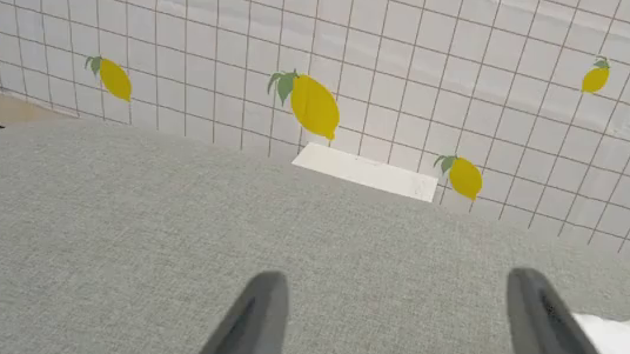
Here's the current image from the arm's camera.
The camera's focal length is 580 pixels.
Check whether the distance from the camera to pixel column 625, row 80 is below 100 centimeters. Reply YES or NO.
YES
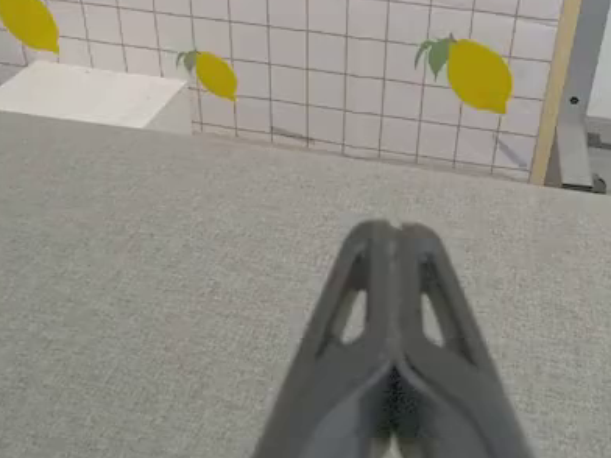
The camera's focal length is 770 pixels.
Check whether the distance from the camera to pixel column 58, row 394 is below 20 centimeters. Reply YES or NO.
NO
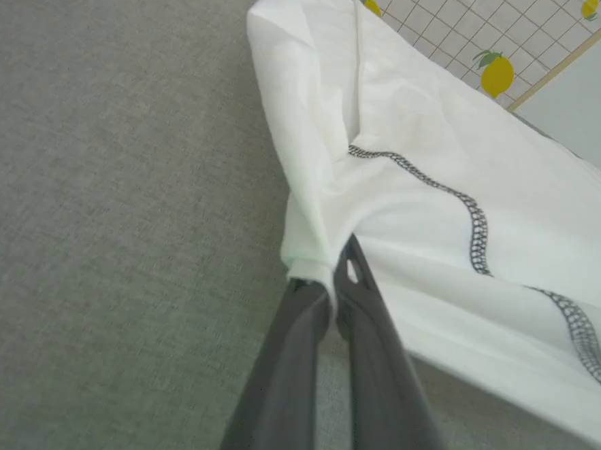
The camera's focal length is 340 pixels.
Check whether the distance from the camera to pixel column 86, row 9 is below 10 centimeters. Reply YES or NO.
NO
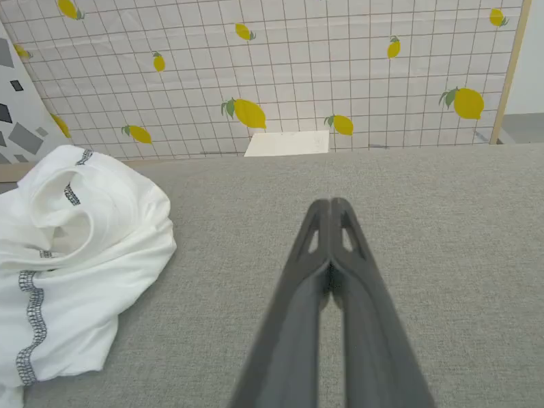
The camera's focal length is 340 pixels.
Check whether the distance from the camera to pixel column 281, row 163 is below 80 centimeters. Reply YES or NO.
YES
